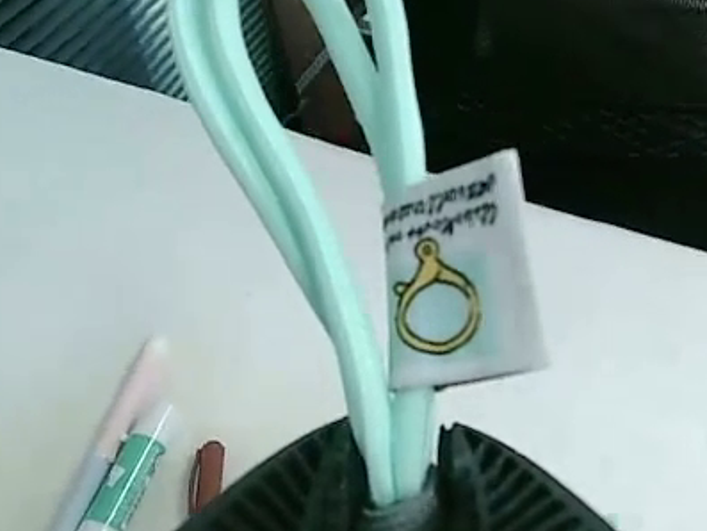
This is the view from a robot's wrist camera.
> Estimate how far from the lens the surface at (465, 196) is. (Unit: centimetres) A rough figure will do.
13
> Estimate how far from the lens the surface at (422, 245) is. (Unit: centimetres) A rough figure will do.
13
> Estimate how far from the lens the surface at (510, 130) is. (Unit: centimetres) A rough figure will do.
75
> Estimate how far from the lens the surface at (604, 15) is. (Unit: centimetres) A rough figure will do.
67
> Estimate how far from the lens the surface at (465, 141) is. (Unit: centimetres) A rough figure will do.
77
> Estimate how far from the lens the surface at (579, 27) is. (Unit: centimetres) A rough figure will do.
69
